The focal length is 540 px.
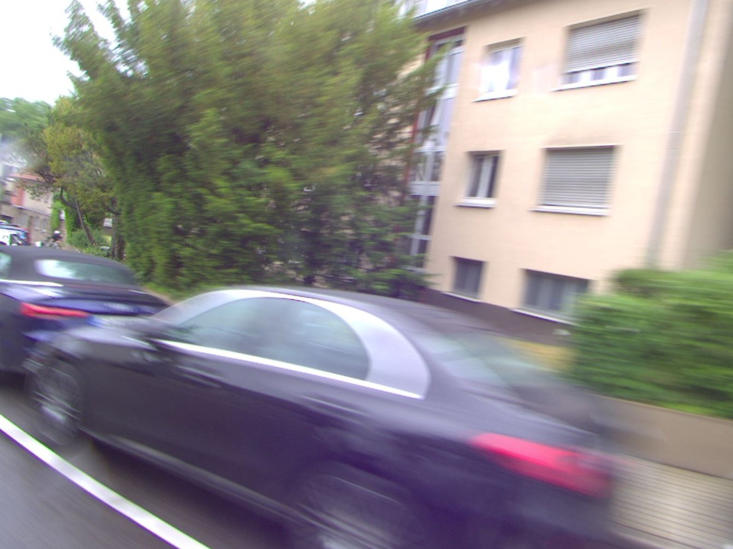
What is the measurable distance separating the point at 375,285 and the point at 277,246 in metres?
2.35

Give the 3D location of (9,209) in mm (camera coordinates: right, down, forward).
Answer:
(-40103, -7084, 64047)

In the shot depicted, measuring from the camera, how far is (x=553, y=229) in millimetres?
11966

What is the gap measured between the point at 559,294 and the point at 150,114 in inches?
354

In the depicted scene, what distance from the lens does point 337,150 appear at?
960 cm

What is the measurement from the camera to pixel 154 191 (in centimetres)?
1121

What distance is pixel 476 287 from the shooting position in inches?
546

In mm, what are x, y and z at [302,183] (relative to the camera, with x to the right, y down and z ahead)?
(-1199, -1662, 10351)

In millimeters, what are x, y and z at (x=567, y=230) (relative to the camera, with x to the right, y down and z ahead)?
(4459, -935, 11637)

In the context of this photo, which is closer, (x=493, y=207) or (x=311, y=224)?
(x=311, y=224)

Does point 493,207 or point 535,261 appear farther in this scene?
point 493,207

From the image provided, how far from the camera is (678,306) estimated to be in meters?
5.06

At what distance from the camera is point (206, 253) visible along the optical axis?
34.9 feet

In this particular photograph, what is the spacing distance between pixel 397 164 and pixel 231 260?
200 inches

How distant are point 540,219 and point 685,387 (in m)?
7.65

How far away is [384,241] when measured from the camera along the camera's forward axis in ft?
38.8

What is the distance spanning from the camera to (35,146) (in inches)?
884

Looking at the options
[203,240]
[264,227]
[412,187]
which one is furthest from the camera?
[412,187]

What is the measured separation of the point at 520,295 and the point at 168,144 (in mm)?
8243

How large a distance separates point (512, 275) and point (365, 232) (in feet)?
12.9

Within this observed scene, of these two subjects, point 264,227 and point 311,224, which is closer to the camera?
point 264,227

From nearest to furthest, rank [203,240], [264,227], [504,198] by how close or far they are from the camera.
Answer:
1. [264,227]
2. [203,240]
3. [504,198]

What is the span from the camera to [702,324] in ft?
16.1
